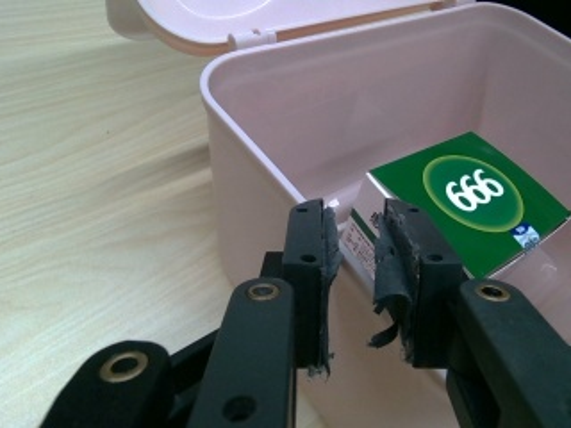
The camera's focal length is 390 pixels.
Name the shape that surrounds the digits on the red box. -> The box is green, not red; a circle surrounds them.
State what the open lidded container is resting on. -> A light wood-grain surface
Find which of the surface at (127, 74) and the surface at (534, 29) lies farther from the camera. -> the surface at (127, 74)
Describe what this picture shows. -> A black two-fingered gripper is poised over the edge of an open pale pink container that holds a green and white box with white digits on it.
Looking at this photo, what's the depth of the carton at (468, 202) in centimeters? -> 19 cm
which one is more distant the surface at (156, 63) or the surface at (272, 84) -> the surface at (156, 63)
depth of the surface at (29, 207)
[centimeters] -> 26 cm
